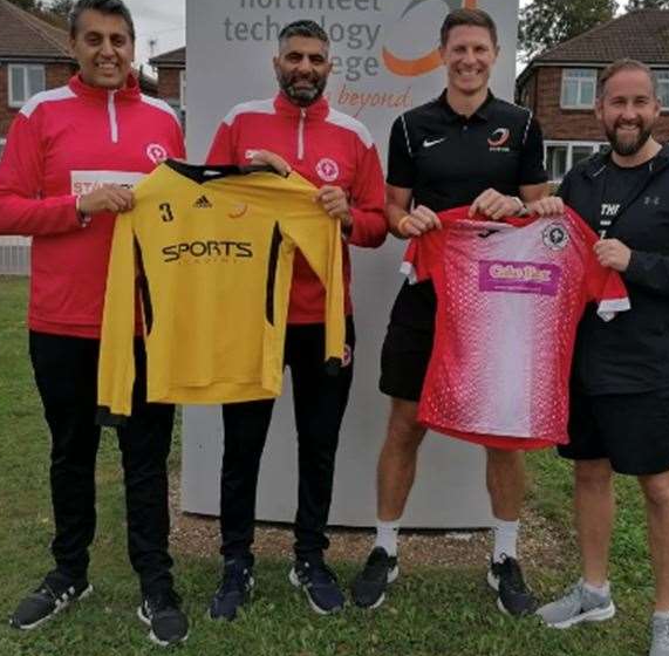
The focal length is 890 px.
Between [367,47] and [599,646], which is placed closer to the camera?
[599,646]

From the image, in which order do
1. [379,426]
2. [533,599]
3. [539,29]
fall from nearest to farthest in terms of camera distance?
1. [533,599]
2. [379,426]
3. [539,29]

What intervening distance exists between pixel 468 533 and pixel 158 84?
32.8m

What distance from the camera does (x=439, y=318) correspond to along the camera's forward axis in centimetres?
355

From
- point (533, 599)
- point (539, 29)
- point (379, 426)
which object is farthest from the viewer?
point (539, 29)

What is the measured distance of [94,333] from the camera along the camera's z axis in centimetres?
340

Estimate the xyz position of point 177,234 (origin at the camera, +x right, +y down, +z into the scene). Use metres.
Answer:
(-0.60, -0.36, 3.41)

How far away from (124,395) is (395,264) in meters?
1.75

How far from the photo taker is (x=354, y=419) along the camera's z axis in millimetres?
4803

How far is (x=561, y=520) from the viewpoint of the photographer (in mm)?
5018

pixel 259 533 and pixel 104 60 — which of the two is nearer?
pixel 104 60

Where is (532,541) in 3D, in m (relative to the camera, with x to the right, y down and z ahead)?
(1.06, 1.14, 4.75)

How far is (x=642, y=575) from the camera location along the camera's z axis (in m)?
4.25

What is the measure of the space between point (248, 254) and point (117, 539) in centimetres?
197

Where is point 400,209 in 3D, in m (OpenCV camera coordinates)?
(0.27, -0.50, 3.70)

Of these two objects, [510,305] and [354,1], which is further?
[354,1]

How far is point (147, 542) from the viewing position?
3.65 meters

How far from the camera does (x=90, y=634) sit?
3616mm

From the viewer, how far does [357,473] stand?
4.89m

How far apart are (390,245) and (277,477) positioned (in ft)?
4.72

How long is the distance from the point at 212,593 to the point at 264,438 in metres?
0.79

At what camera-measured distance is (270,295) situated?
3494 mm

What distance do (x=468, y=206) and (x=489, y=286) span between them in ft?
1.07
